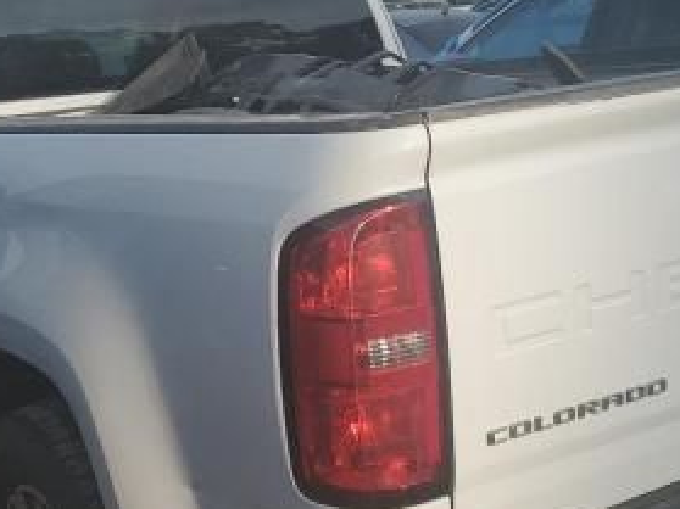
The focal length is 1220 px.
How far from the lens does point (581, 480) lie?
203 cm

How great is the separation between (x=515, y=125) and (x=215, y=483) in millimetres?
773

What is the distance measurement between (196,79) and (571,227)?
2.09m

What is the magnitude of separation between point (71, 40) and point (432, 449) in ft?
7.78

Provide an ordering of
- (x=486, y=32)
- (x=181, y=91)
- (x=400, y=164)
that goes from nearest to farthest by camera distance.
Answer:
(x=400, y=164)
(x=181, y=91)
(x=486, y=32)

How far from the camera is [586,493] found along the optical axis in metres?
2.05

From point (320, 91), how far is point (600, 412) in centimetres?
157

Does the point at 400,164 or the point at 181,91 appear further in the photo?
the point at 181,91

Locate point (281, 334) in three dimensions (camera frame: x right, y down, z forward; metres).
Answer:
(-0.09, 0.12, 1.84)

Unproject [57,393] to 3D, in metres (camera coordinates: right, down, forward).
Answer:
(-0.60, 0.30, 2.60)

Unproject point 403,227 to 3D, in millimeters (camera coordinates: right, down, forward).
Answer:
(93, -38, 1785)

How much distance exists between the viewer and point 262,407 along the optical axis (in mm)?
1897

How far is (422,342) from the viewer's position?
1808 mm

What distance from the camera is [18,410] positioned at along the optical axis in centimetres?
268

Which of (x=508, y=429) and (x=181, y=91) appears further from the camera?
(x=181, y=91)

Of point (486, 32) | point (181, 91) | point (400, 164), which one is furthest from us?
point (486, 32)

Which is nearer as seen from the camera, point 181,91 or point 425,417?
point 425,417

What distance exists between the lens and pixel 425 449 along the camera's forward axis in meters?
1.84

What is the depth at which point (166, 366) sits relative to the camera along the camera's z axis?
2.08m

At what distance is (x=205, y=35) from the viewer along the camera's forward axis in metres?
4.01

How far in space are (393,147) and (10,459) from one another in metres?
1.31

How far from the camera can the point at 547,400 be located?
6.34ft

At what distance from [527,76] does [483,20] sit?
2577mm
